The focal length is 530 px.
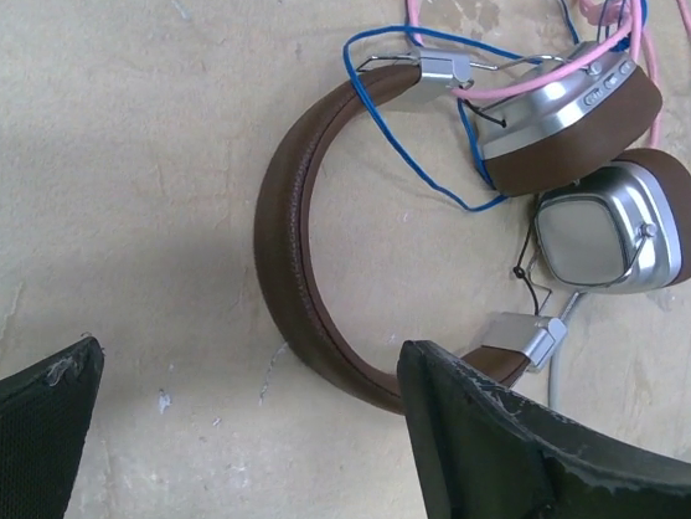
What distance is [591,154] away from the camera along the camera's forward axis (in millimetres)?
246

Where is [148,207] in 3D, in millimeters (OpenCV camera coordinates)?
(-74, -19, 192)

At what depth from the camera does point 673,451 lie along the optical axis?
0.384m

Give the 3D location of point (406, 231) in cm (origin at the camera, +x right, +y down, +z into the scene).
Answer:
(2.8, -1.3, 26.2)

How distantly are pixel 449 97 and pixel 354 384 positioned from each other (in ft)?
0.524

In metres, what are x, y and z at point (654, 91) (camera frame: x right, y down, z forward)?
(0.137, -0.075, 0.253)

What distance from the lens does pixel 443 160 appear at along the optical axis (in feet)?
0.915

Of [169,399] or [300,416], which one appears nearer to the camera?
[169,399]

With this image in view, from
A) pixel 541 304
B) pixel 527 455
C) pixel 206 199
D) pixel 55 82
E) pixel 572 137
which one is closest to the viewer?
pixel 527 455

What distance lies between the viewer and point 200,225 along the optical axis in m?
0.203

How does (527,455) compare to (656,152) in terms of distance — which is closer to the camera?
(527,455)

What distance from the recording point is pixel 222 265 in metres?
0.208

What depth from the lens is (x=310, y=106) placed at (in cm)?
23.5

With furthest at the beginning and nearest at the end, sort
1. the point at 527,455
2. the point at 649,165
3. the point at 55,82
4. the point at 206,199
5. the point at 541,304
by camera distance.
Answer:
the point at 541,304 > the point at 649,165 > the point at 206,199 > the point at 55,82 > the point at 527,455

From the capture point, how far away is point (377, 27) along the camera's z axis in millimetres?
259

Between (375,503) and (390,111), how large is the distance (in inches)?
7.19

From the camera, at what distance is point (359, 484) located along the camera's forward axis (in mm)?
238

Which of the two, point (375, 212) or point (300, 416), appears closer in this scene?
point (300, 416)

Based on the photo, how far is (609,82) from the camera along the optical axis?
242 millimetres

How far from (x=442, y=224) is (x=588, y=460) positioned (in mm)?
207

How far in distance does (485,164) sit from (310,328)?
0.136 meters

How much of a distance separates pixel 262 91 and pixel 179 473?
6.13 inches

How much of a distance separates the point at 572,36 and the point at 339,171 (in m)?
0.204
